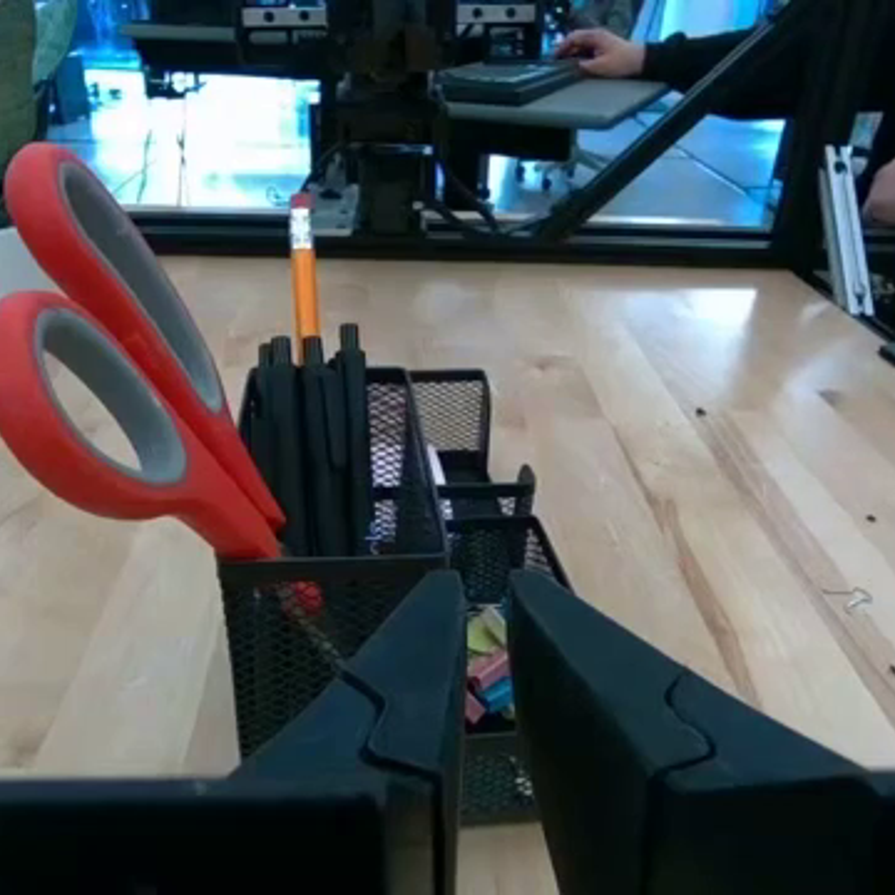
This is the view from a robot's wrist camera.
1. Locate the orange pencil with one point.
x=304, y=284
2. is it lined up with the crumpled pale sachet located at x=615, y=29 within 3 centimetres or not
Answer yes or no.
crumpled pale sachet not found
